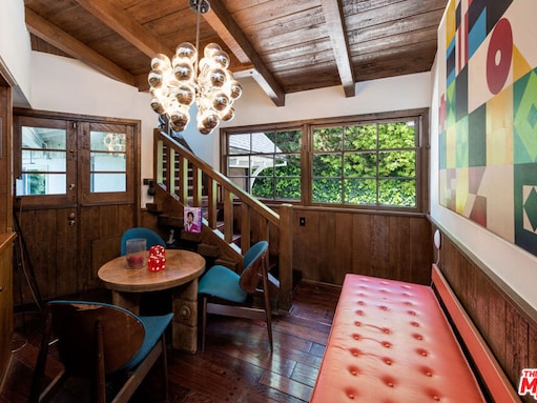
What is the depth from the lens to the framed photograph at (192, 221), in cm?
310.4
